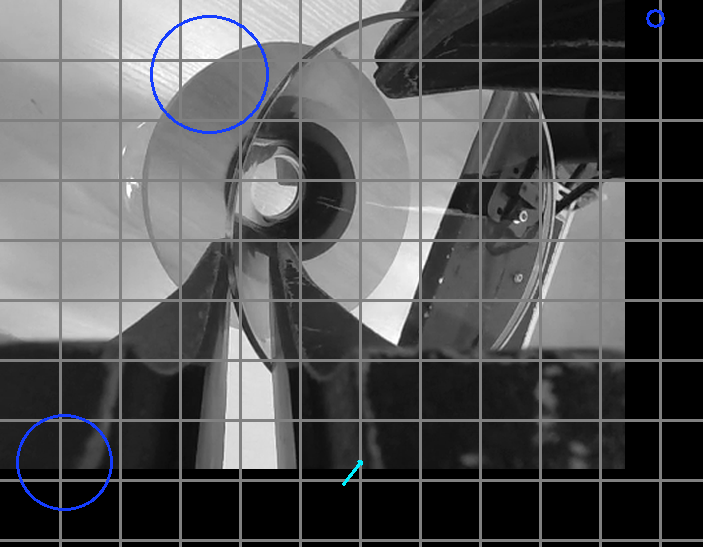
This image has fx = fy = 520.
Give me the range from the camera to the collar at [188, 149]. Approx. 19.6 cm.
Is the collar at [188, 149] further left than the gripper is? Yep.
